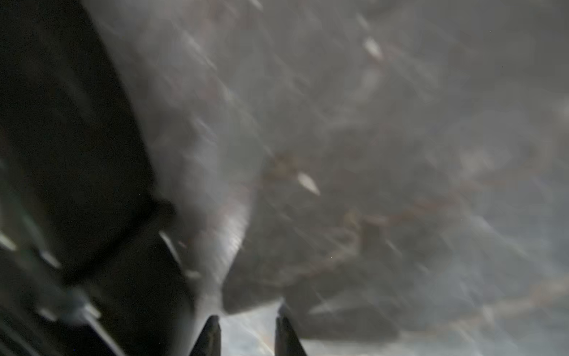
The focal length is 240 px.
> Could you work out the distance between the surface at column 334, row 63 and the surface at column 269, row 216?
Approx. 0.043 meters
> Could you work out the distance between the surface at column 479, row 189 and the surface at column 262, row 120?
Approx. 0.055 meters
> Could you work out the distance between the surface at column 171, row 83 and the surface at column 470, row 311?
Approx. 0.106 meters
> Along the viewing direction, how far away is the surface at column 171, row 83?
Approx. 0.067 meters
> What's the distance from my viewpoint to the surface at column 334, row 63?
Approx. 0.059 meters
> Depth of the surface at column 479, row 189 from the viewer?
Approx. 0.064 meters
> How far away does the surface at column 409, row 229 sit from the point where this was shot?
Approx. 0.071 meters
